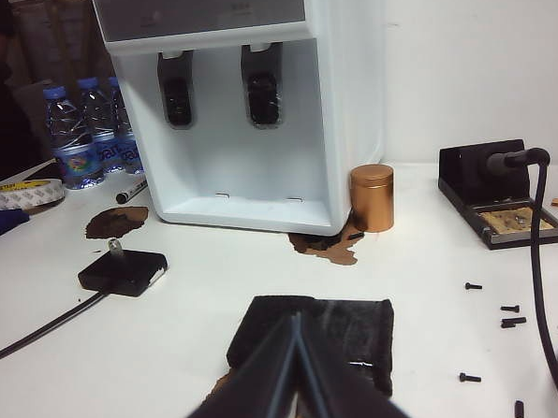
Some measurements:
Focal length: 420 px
Relative to the camera, the point at (x=375, y=273) sits at a depth of 0.40 meters.
Judging by eye, the point at (x=135, y=45) is 0.43 meters from the camera.
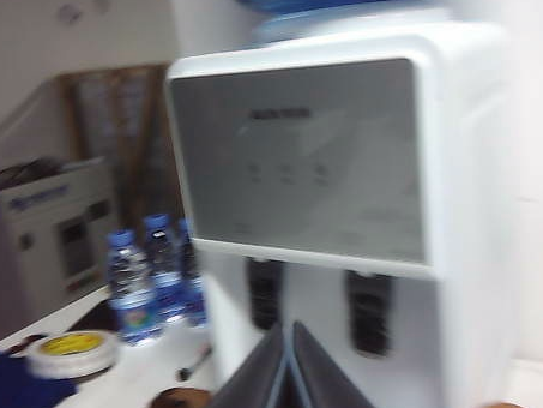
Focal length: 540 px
Relative to the camera, the point at (x=378, y=147) sits at a depth of 0.40 meters.
Judging by eye, the point at (x=420, y=403) is 0.51 meters from the camera.
